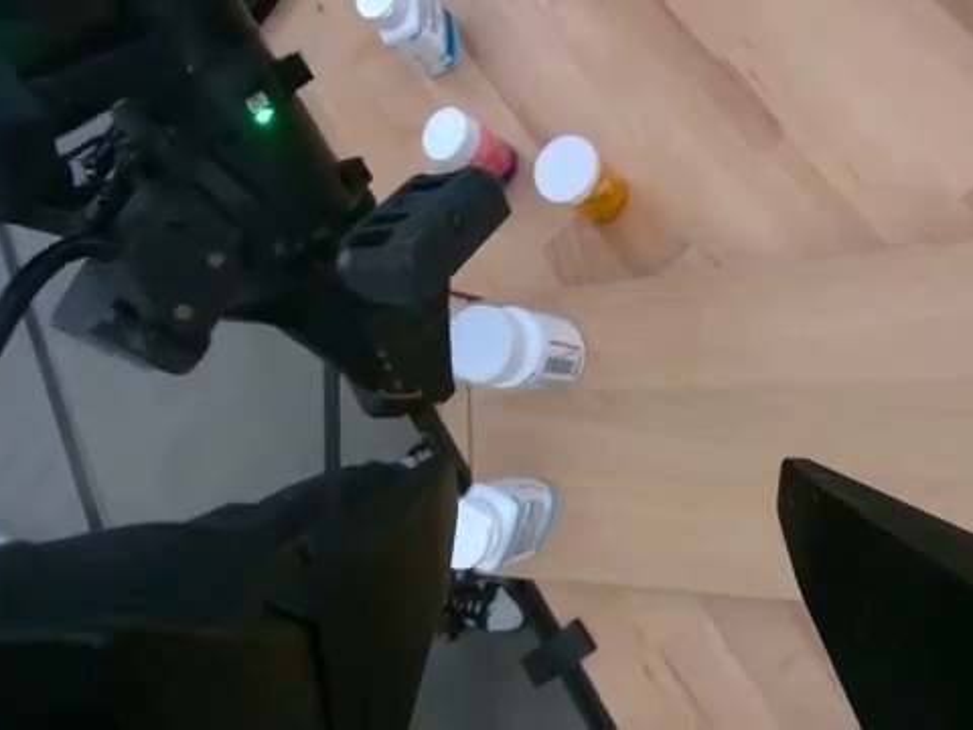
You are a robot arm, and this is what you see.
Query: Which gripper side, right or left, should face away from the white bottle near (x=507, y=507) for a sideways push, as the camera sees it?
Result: right
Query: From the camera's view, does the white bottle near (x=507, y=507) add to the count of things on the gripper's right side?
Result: no
